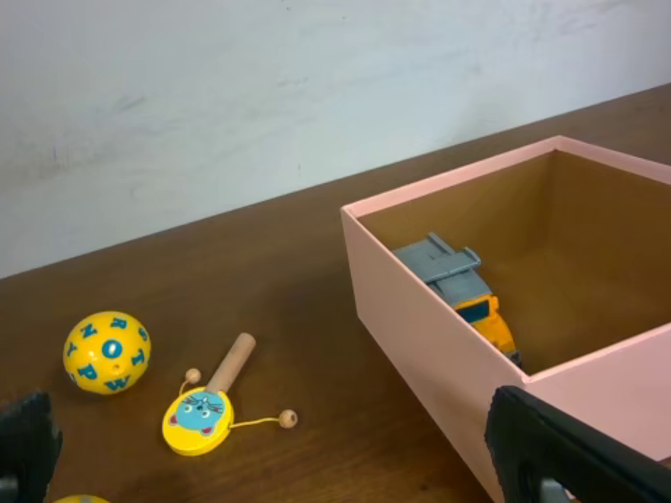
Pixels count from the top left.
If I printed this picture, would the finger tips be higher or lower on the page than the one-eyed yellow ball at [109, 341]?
In the picture, the finger tips appear lower than the one-eyed yellow ball at [109, 341].
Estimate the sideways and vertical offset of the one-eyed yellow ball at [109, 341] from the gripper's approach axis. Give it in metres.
The gripper should go 0.122 m left and 0.132 m down.
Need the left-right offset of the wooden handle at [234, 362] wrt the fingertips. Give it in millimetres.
32 mm left, approximately.
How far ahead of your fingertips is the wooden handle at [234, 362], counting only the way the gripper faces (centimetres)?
The wooden handle at [234, 362]: 20.3 cm.
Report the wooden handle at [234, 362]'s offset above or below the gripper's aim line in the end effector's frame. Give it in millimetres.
For the arm to point straight at the wooden handle at [234, 362], its up/down shift in the gripper's own frame is 155 mm down.
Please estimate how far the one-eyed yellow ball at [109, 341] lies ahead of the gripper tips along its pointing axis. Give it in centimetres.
19.8 cm forward.
